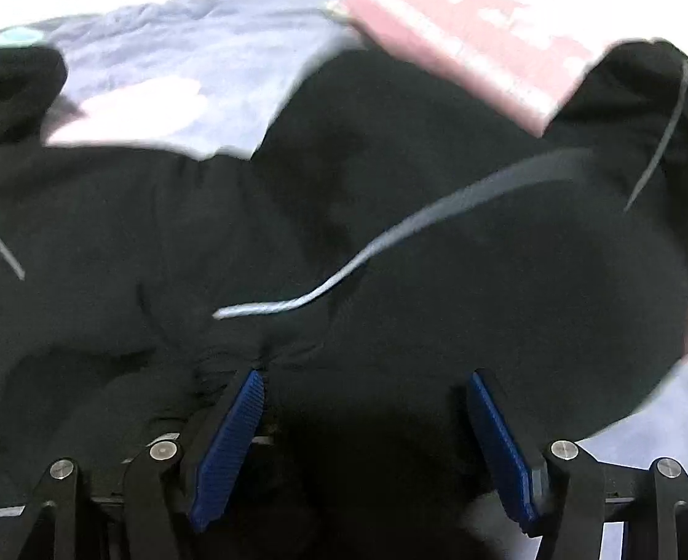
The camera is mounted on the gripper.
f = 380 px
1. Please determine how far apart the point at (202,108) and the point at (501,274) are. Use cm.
29.4
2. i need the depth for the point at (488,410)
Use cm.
8.9
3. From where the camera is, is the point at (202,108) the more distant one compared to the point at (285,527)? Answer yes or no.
yes
